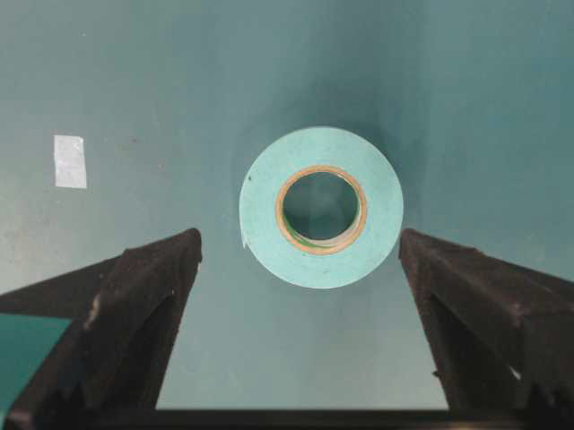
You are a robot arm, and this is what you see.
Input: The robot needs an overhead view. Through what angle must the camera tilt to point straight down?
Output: about 12°
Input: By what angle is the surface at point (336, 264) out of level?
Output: about 2°
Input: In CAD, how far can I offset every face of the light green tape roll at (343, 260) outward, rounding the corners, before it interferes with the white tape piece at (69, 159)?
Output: about 2 inches
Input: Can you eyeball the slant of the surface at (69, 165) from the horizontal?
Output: about 0°
